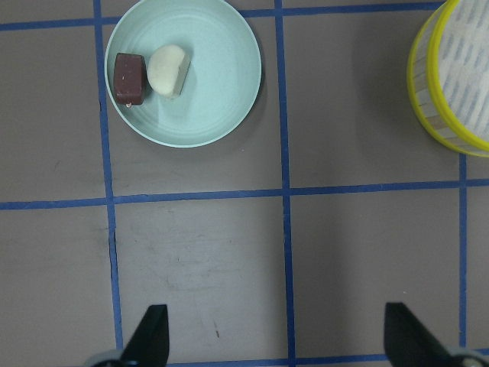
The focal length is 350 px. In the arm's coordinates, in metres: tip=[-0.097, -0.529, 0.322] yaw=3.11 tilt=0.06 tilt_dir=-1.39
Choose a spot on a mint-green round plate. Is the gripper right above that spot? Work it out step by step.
Mint-green round plate: pixel (216, 99)
Going straight down, the gripper lands at: (258, 214)
Gap right in the image ≈ -0.056 m
Gap up in the image ≈ 0.154 m
Image right, in the arm's axes = (cos(yaw), sin(yaw)) = (cos(3.11), sin(3.11)) = (-1.000, 0.032)
Image up, in the arm's axes = (-sin(yaw), cos(yaw)) = (-0.032, -1.000)
Move = gap right * image right + gap up * image up = -0.056 * (-1.000, 0.032) + 0.154 * (-0.032, -1.000) = (0.051, -0.156) m
Target = tip + move = (-0.097, -0.529) + (0.051, -0.156) = (-0.046, -0.685) m
Length of the move = sqrt(0.051^2 + (-0.156)^2) = 0.164 m
Lined up (within 0.02 m)? 0.164 >= 0.02, so no
